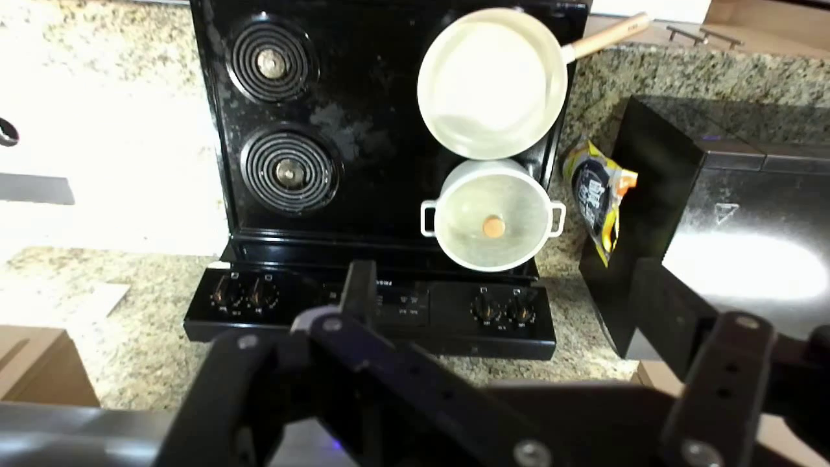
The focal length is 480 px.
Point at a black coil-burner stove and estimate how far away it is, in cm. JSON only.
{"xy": [376, 195], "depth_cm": 111.9}
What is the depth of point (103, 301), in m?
1.106
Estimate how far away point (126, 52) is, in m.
1.022
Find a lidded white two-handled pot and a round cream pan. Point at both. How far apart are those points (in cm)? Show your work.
Lidded white two-handled pot: at (470, 214), depth ≈ 101.6 cm
Round cream pan: at (493, 85), depth ≈ 97.0 cm
Difference across the image ≈ 26.5 cm
Depth difference = 101.6 − 97.0 = 4.6 cm
Straight-line distance = √(difference across the image² + depth difference²) = √(26.5² + 4.6²) = 26.9 cm
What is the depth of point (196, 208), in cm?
121.1
